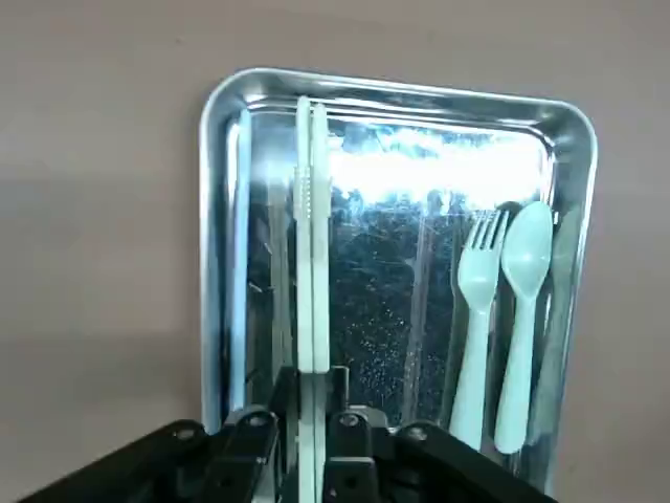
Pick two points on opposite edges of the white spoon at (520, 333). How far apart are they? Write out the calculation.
Actual size ≈ 14.6 cm
Edge pixels: (512, 452), (530, 204)
Size in pixels = sqrt((530 - 512)^2 + (452 - 204)^2) = 249 px
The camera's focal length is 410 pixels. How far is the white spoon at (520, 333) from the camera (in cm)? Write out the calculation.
Depth = focal length * actual size / size in pixels = 410 * 14.6 / 249 = 24.0 cm
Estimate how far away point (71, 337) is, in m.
0.191
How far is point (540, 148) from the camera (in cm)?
22.4
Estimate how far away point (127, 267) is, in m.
0.191
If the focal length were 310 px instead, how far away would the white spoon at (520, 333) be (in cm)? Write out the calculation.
Depth = focal length * actual size / size in pixels = 310 * 14.6 / 249 = 18.2 cm
